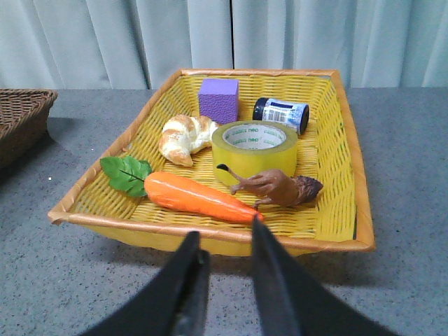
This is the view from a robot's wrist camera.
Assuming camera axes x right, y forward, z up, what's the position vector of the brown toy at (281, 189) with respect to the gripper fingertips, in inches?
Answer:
(2.3, 9.3, 0.1)
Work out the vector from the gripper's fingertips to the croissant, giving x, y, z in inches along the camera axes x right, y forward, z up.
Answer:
(-2.1, 14.5, 2.7)
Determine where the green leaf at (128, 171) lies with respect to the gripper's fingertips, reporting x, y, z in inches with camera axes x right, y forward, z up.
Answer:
(-4.5, 11.6, 0.7)
